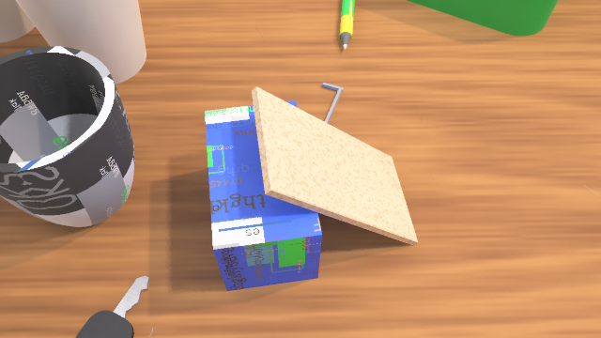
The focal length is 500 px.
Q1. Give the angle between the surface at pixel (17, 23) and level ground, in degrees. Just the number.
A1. 85

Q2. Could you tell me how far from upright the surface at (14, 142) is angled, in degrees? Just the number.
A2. 9

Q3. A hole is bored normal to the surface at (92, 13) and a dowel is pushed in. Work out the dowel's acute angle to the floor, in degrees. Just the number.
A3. 7

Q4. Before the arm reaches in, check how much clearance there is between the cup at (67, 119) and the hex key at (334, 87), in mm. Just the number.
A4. 110

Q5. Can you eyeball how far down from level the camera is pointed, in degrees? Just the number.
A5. 56

